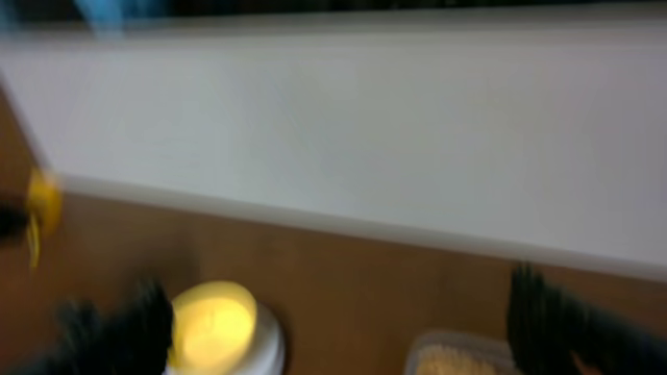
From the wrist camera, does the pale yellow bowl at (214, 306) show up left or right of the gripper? Left
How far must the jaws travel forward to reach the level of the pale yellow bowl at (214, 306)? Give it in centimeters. 25.3 centimeters
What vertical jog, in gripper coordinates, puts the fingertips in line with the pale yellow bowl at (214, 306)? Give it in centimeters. Down: 24.6 centimeters
